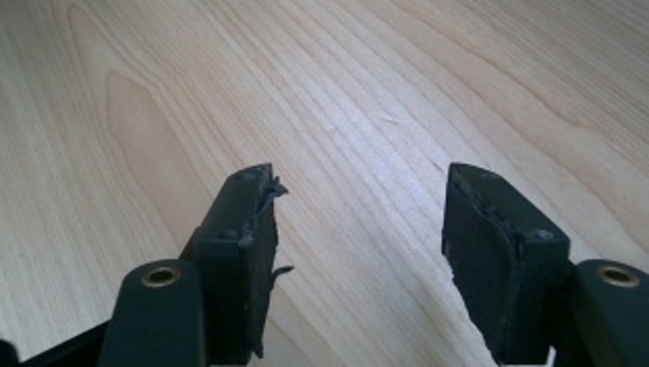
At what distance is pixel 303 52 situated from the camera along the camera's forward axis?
190mm

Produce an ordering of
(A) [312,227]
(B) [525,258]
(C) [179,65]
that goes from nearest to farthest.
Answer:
(B) [525,258], (A) [312,227], (C) [179,65]

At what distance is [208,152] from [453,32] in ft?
0.36

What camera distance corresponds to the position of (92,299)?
160 millimetres

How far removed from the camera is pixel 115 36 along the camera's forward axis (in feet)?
0.70

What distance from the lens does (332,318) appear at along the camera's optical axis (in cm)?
14.3

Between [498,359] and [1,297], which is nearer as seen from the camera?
[498,359]

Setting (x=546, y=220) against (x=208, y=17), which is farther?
(x=208, y=17)

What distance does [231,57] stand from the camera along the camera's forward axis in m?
0.20

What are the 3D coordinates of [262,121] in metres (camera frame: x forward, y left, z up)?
(0.179, 0.025, 0.025)

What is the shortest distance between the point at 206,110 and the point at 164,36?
0.05m

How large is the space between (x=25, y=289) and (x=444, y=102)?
171 mm

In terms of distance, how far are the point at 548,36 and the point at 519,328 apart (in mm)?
137

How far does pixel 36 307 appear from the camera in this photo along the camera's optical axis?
0.16 metres

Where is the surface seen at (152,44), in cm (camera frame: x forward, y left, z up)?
(20.8, 8.0, 6.5)

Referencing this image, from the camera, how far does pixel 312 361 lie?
0.14 metres

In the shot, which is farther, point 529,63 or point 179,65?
point 179,65

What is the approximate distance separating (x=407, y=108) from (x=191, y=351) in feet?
0.44

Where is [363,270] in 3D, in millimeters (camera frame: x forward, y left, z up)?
(148, -13, -28)

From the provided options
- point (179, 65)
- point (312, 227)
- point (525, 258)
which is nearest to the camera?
point (525, 258)

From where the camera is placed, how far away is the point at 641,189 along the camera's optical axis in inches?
5.64

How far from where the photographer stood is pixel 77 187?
18.1 cm

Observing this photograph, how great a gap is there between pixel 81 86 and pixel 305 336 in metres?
0.15
